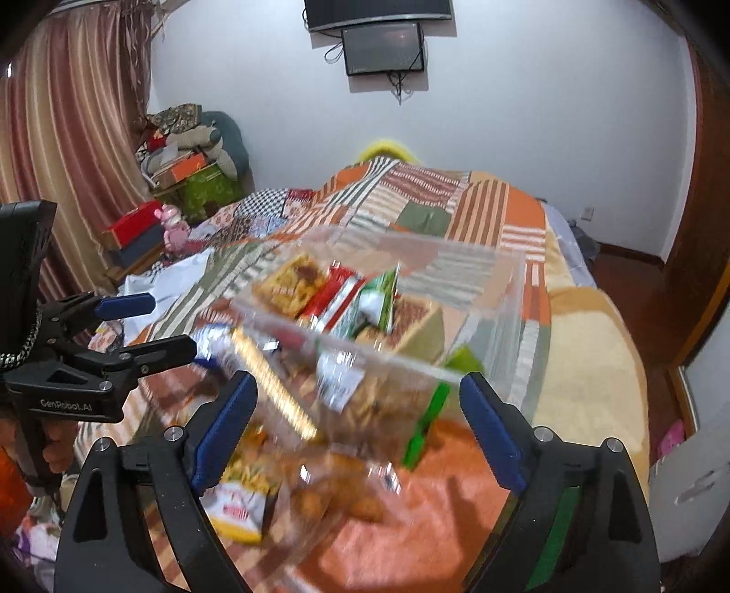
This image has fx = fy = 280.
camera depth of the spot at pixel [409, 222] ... 0.58 m
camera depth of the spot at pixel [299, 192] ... 1.03 m
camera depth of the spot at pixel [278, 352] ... 0.25 m
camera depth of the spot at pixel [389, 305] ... 0.22 m
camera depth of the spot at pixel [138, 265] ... 0.91 m
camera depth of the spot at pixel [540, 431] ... 0.07 m
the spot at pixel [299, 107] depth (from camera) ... 1.31 m
